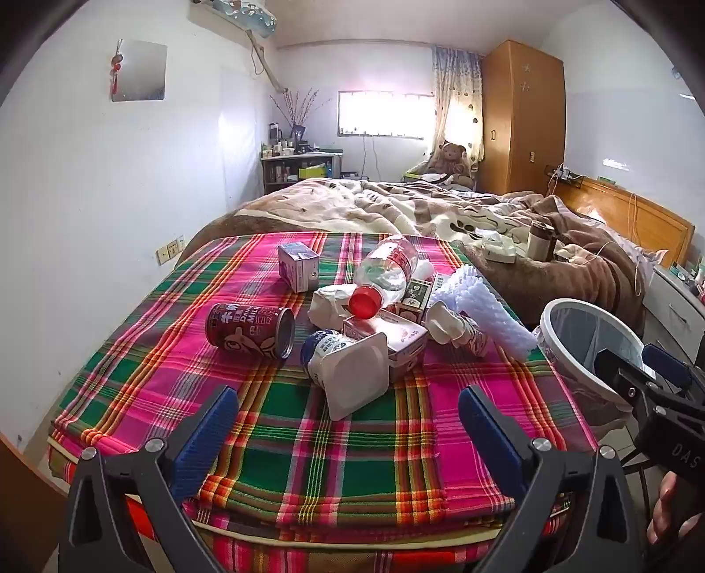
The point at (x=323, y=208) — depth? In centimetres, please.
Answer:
98
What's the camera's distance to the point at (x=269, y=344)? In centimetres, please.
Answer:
24
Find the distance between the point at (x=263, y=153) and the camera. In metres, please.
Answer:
2.18
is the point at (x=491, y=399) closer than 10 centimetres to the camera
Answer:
No.
